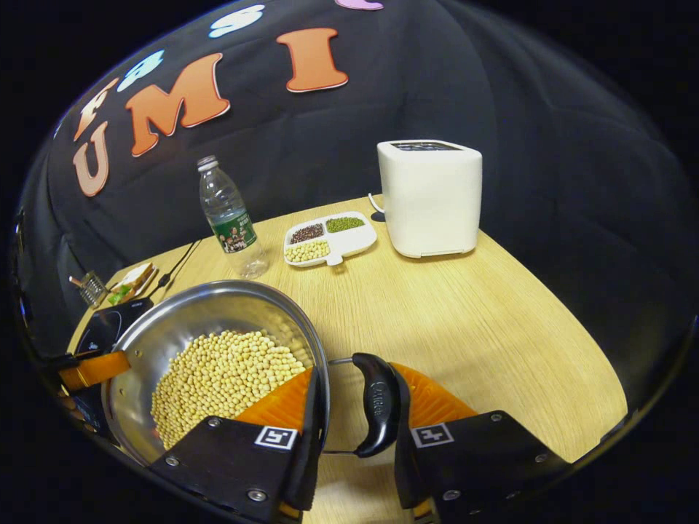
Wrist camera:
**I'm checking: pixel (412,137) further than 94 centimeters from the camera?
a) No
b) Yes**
a)

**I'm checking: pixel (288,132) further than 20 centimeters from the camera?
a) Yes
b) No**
a)

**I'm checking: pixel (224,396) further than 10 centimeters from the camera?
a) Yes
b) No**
a)

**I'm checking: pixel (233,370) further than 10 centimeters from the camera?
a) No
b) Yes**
b)

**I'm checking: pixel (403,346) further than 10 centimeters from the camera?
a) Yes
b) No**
a)

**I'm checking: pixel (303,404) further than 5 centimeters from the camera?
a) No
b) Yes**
b)

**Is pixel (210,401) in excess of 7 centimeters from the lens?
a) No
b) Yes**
b)

